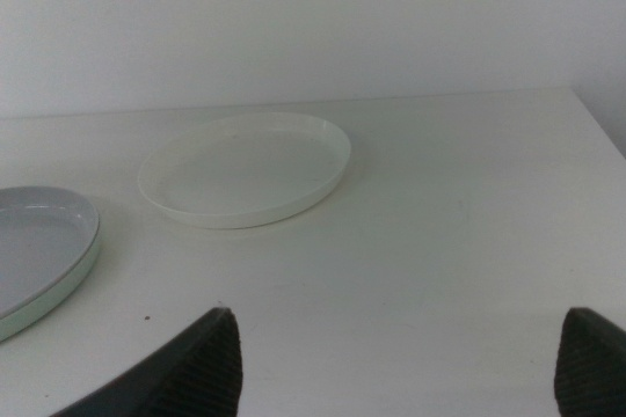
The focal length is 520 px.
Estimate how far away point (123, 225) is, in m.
0.428
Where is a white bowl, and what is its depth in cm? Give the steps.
Pixel: (247, 168)
Opposite edges: (139, 189), (352, 153)
Size in pixels = sqrt((352 - 139)**2 + (189 - 153)**2) = 216 px
Physical size ~ 18.4 cm
Distance = focal length * physical size / size in pixels = 520 * 18.4 / 216 = 44.3 cm
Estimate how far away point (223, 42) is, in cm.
58.3
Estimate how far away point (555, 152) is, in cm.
48.7
